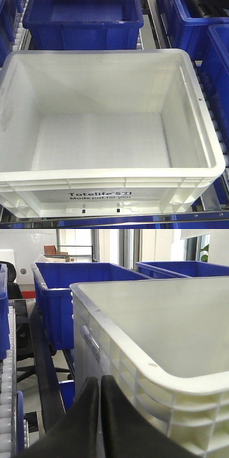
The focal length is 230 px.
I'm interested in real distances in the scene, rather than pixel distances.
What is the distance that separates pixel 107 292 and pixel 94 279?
689 mm

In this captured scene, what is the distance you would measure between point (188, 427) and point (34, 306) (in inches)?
33.64

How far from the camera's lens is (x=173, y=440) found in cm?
14.8

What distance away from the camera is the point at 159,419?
15.2cm

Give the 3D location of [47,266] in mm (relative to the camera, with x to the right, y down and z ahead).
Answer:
(-284, -325, 975)

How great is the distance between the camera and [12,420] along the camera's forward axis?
44.1 cm

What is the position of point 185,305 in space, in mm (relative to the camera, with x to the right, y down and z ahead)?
(133, -73, 452)

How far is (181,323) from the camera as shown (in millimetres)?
461

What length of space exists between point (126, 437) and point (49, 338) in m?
0.60

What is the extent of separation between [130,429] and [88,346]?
0.714 feet

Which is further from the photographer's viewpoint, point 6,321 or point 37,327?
point 37,327

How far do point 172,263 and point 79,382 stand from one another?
0.88 m

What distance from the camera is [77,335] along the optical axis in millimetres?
352

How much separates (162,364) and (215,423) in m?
0.33

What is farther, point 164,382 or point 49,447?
point 164,382

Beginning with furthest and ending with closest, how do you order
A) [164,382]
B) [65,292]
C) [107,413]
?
[65,292] → [164,382] → [107,413]

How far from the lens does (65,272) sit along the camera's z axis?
1.01 meters

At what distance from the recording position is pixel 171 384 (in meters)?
0.14

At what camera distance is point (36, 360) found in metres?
0.56

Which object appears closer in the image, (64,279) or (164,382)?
(164,382)

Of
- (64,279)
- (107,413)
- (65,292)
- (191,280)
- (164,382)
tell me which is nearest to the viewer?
(107,413)

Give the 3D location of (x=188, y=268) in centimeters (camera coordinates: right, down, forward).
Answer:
(33.1, -33.8, 107.5)

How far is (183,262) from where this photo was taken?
3.574 feet
